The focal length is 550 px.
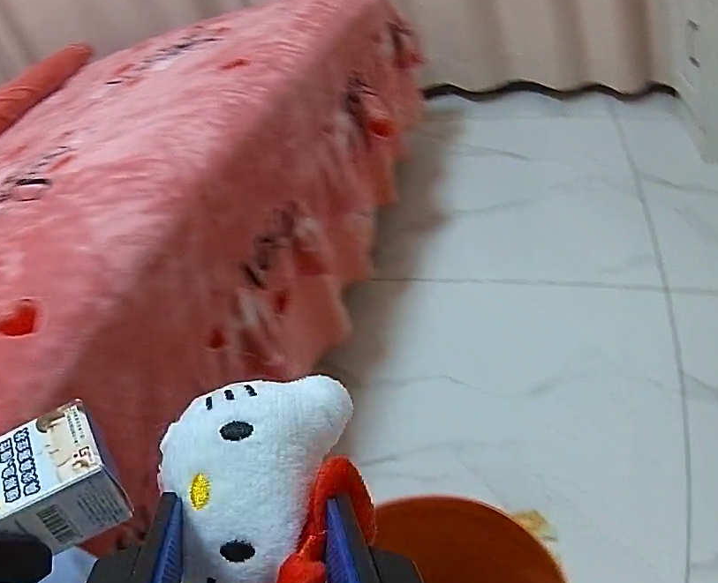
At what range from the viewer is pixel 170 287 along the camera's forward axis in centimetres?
54.0

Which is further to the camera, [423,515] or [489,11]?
[489,11]

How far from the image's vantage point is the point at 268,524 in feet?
0.350

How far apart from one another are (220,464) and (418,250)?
1.117 metres

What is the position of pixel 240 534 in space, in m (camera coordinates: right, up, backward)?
(-0.024, -0.051, -0.105)

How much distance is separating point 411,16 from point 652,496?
152.6 cm

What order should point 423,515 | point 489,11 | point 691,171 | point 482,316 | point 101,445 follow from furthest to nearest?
point 489,11 > point 691,171 > point 482,316 > point 423,515 > point 101,445

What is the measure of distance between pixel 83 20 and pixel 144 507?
80.74 inches

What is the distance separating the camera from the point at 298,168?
0.812 m

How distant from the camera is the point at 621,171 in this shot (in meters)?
1.285

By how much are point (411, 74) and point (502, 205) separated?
445 millimetres

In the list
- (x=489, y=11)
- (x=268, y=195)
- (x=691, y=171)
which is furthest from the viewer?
(x=489, y=11)

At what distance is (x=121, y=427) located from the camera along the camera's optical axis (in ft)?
1.537

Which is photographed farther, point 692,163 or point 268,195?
point 692,163

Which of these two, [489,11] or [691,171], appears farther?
[489,11]

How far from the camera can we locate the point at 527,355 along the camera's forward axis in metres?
0.928

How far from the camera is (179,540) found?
0.101m

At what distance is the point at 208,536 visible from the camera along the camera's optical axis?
4.10 inches

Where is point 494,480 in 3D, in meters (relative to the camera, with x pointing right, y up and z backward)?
(0.210, -0.271, -0.764)

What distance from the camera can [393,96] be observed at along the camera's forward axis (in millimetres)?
1257

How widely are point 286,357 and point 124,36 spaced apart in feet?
5.688

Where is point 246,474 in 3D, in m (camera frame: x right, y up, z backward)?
(-0.024, -0.040, -0.112)

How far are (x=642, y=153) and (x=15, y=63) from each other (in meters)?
2.450
